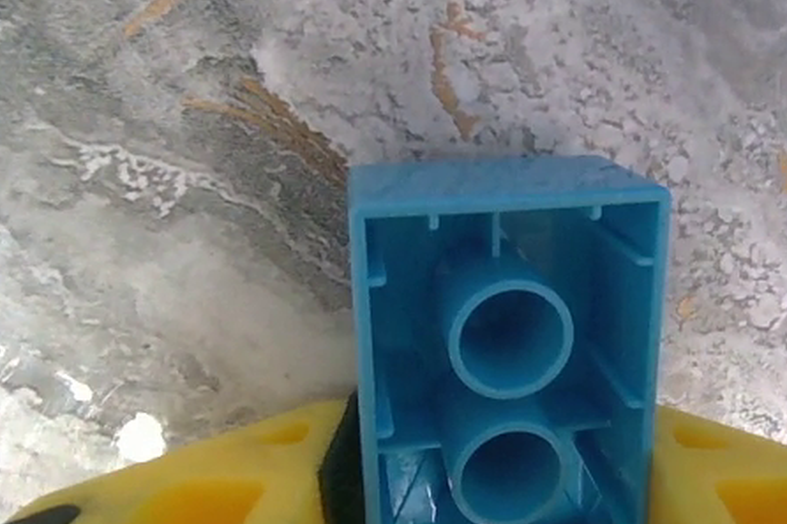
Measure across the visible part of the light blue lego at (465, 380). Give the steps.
Real size ≈ 3.1 cm
Endpoints: (360, 380), (655, 380)
Size in the image = 655 - 360 = 295 px
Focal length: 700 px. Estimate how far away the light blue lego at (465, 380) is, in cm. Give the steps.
Depth = focal length · real size / size in the image = 700 · 3.1 / 295 = 7.4 cm
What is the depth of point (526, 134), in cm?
9.0
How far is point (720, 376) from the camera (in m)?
0.10
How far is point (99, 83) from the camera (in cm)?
7.8
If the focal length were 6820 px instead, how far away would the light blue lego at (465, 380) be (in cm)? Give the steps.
Depth = focal length · real size / size in the image = 6820 · 3.1 / 295 = 71.7 cm
